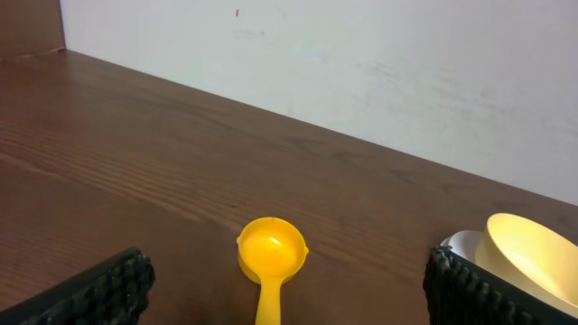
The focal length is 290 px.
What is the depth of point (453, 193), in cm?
51.8
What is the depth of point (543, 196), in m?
0.614
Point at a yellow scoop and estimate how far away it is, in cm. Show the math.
Pixel: (274, 251)
Opposite edges: (248, 277), (303, 262)
Apparent size = √((303 − 248)² + (277 − 262)²) = 57 px
Actual size ≈ 5.6 cm
Distance from the camera = focal length × actual size ÷ apparent size = 290 × 5.6 ÷ 57 = 28.5 cm
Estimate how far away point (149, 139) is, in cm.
41.6
